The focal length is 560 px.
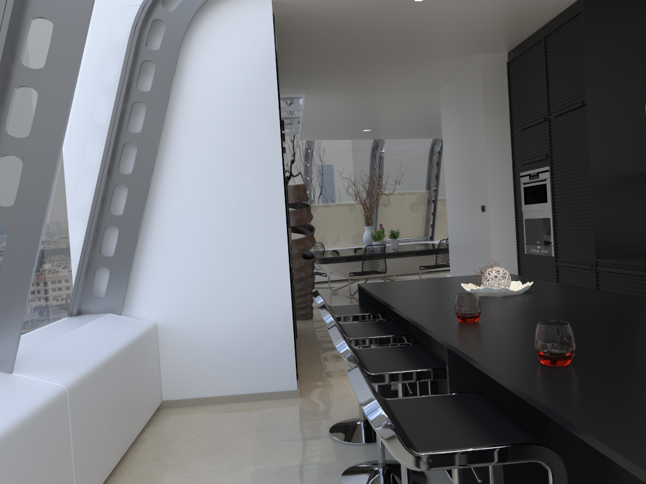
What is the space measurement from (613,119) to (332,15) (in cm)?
234

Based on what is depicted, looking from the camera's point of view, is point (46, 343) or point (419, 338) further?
point (419, 338)

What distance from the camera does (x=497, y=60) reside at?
5728 mm

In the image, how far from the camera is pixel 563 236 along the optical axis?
192 inches

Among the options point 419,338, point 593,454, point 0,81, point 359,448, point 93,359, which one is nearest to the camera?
point 593,454

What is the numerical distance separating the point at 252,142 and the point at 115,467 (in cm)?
228

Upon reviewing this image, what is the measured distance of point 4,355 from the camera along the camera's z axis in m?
2.36

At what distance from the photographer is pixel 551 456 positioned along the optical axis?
4.03 feet

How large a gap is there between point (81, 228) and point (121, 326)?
69 centimetres

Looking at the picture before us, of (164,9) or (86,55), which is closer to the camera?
(86,55)

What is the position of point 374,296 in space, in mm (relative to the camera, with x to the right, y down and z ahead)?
(282, 299, 3065)

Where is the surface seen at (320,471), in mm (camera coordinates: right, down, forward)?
(-11, 1170, 2847)

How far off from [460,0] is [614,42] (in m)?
1.26

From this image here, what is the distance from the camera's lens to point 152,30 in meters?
4.00

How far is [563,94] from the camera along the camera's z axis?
15.5ft

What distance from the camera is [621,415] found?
1051mm

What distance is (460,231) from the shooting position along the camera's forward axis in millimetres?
6720

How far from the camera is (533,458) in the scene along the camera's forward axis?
4.02ft

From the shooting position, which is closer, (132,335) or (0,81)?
(0,81)

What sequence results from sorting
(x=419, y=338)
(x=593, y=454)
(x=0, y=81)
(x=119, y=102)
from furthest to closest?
(x=119, y=102), (x=419, y=338), (x=0, y=81), (x=593, y=454)

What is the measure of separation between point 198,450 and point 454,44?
4.23 m

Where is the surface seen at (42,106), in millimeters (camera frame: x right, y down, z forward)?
(-1178, -568, 2350)

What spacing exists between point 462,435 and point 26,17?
2.33m
